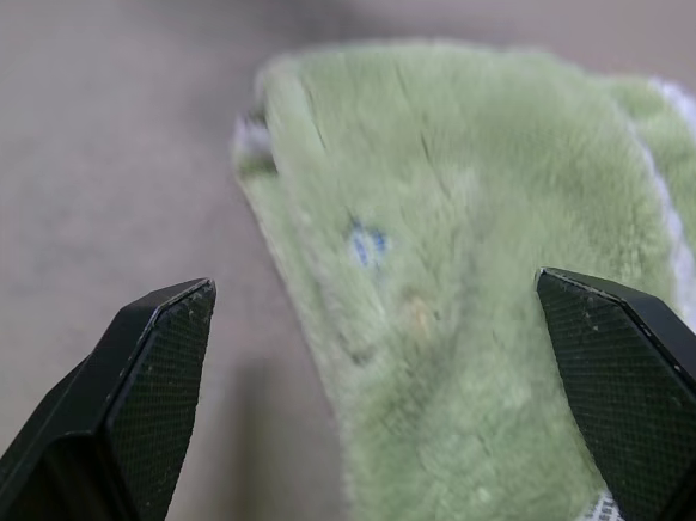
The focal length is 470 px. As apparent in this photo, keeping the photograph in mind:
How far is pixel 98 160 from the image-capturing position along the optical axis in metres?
0.14

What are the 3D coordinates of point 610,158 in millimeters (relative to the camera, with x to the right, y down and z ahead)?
(64, -25, 116)

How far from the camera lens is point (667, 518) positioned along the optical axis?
0.215ft

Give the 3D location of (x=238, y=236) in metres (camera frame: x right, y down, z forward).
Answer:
(-0.031, -0.007, 0.133)

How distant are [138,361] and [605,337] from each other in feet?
0.24

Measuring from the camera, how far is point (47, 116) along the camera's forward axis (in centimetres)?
14.4

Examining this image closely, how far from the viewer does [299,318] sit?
12.2cm

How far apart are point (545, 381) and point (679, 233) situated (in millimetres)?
53

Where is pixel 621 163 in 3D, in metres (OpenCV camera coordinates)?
(0.066, -0.024, 0.115)

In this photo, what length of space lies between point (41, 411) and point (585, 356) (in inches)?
3.36

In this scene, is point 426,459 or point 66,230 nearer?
point 426,459

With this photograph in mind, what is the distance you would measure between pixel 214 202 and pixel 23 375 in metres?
0.07

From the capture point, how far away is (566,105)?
121 millimetres

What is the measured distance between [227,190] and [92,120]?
52 millimetres

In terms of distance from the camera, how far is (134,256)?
127mm

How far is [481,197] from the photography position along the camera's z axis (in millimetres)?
111

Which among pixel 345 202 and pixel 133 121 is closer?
pixel 345 202

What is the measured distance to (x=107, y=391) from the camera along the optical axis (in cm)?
6.1

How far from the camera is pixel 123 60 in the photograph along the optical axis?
16.0cm
